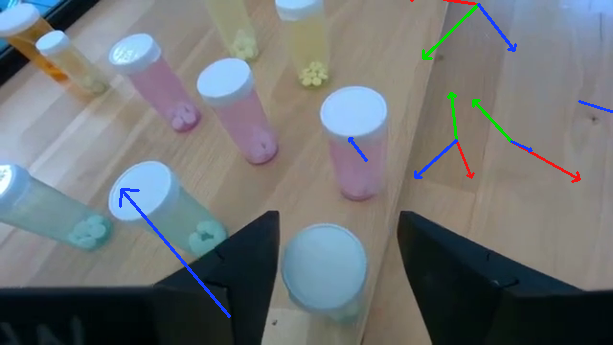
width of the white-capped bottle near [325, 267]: 2.6 centimeters
